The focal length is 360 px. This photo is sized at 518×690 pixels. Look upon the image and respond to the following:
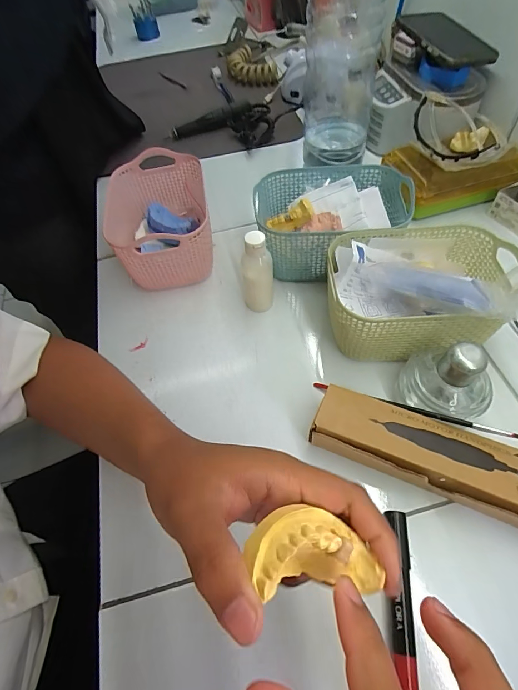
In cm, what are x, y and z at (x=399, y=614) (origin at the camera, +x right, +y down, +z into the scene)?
(9.9, 19.0, 25.6)

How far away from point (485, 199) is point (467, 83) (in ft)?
0.531

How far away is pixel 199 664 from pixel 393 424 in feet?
0.784

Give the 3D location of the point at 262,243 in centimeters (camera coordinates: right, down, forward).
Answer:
(0.4, -10.0, 36.0)

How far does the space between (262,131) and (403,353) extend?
1.634 ft

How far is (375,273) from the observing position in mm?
379

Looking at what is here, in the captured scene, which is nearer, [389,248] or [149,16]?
[389,248]

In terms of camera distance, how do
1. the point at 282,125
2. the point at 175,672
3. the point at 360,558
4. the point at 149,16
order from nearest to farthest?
the point at 360,558
the point at 175,672
the point at 282,125
the point at 149,16

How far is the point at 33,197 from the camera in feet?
1.957

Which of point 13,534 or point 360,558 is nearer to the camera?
point 360,558

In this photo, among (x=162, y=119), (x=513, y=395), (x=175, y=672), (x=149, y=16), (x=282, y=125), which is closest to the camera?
(x=175, y=672)

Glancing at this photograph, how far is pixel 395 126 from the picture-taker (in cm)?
53.4

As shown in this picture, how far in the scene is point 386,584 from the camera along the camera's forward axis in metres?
0.167

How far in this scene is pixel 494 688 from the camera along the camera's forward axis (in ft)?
0.424

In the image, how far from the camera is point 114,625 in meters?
0.284

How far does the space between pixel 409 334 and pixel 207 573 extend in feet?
0.865

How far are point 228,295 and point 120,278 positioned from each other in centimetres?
15.1

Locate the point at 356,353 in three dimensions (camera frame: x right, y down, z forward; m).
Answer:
(0.098, 0.009, 0.368)

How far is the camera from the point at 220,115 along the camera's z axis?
0.662m

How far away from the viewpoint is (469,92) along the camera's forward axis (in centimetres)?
50.5

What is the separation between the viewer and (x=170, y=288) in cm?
46.3

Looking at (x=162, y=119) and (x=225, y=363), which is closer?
(x=225, y=363)

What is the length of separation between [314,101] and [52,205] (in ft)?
1.665
